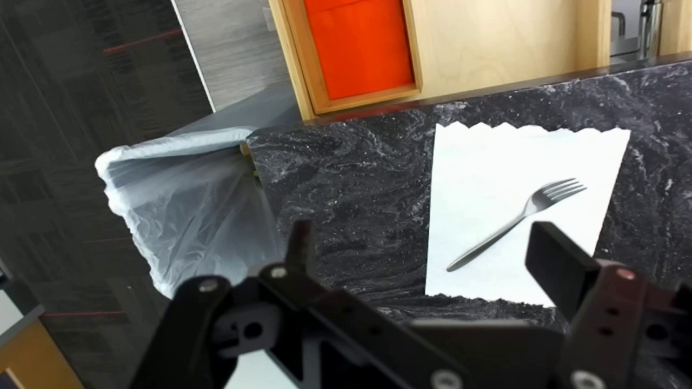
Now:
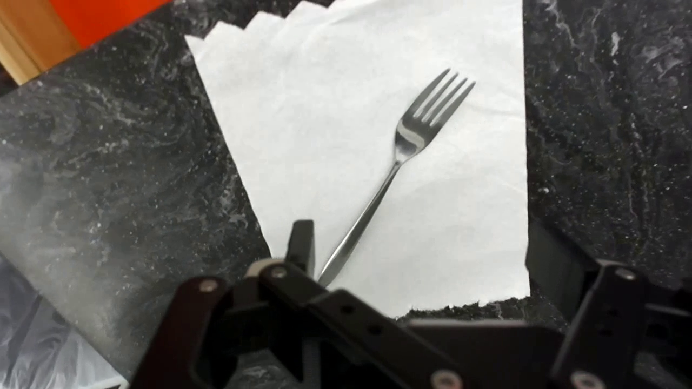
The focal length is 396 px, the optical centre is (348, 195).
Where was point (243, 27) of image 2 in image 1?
[468, 126]
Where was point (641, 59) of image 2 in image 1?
[682, 195]
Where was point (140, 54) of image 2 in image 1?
[406, 124]
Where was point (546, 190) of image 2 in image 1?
[606, 250]
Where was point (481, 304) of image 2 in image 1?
[544, 306]
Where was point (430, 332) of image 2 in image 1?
on the gripper
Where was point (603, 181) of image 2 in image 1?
[641, 254]
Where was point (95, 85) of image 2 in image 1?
[373, 132]
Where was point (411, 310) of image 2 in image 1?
[499, 298]
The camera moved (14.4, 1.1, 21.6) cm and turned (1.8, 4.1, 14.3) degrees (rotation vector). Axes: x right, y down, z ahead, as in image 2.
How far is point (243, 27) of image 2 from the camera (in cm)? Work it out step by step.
Match in image 1: (468, 126)
Lens distortion: small
With the camera's turn undone = (468, 126) rotated by (-1.8, -4.1, -14.3) degrees = (419, 116)
Disparity in x = 419 - 243 = 176 px
Pixels from centre = 419 - 348 = 71 px
Depth = (focal length * move right - pixels from centre * move ahead) / disparity = (396 * 14.4 - 71 * 21.6) / 176 = (5702.4 - 1533.6) / 176 = 4168.8 / 176 = 23.7 cm
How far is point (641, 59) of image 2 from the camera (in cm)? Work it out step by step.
Match in image 1: (682, 195)
Lens distortion: small
With the camera's turn undone = (682, 195) rotated by (-1.8, -4.1, -14.3) degrees = (628, 133)
Disparity in y = 133 - 59 = 74 px
Pixels from centre = 133 - 195 = -62 px
Depth = (focal length * move down - pixels from centre * move ahead) / disparity = (396 * 1.1 - (-62) * 21.6) / 74 = (435.6 - (-1339.2)) / 74 = 1774.8 / 74 = 24.0 cm
